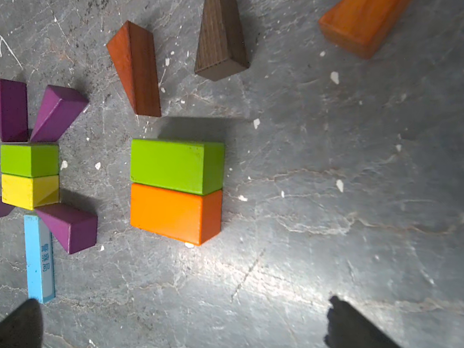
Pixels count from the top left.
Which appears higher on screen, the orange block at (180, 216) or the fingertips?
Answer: The orange block at (180, 216)
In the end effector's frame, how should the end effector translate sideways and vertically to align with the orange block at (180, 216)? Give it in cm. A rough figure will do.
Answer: 1 cm left, then 3 cm down
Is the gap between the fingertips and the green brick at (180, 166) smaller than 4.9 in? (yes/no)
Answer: Yes
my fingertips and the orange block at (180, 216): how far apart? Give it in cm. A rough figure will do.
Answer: ~9 cm
